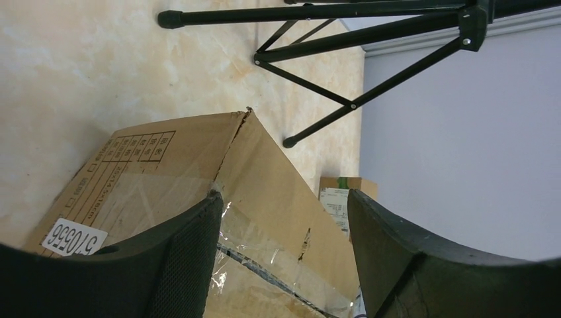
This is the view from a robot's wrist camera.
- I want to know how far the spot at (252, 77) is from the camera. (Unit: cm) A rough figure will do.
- 44 cm
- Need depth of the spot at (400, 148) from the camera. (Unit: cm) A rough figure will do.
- 84 cm
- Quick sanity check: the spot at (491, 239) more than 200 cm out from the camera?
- No
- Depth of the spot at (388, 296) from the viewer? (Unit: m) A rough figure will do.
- 0.09 m
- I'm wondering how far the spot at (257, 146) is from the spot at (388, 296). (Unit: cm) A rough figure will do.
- 11 cm
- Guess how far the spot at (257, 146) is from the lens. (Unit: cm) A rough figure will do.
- 17 cm
